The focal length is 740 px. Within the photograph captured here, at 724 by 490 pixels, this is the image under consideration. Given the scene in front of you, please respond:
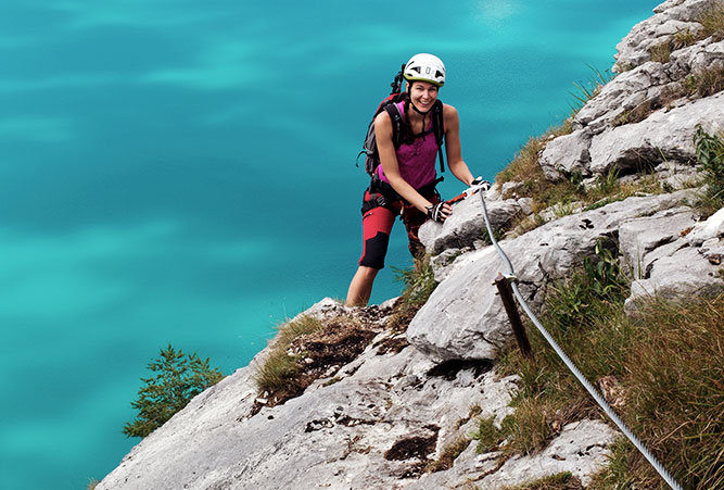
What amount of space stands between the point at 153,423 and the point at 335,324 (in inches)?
285

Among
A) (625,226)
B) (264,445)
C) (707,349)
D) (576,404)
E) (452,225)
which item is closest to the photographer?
(707,349)

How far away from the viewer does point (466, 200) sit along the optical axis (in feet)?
23.2

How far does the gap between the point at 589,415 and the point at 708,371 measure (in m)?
0.83

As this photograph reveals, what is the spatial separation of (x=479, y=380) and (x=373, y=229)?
3301mm

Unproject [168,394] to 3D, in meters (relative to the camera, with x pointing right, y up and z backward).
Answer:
(-3.57, -2.77, -13.70)

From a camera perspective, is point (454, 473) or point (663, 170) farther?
point (663, 170)

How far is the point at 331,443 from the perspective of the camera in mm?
5246

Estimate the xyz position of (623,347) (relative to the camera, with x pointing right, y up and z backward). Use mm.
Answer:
(1339, -522, -3791)

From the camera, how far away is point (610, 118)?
24.5 ft

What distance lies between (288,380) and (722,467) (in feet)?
14.5

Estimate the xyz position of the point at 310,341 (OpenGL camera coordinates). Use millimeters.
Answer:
(-497, -941, -7215)

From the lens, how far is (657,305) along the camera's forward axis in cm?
374

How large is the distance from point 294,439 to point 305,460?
335mm

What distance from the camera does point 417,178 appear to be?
7.71 m

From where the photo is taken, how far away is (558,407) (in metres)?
3.95

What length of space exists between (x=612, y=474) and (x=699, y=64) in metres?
4.95

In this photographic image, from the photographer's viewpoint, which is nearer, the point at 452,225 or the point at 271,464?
the point at 271,464

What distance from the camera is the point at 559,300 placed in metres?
4.65

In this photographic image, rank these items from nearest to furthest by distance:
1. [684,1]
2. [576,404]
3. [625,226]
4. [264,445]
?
1. [576,404]
2. [625,226]
3. [264,445]
4. [684,1]

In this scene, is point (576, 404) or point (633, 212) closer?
point (576, 404)

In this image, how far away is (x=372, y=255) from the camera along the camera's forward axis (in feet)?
26.3

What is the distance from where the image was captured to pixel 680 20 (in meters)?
8.67
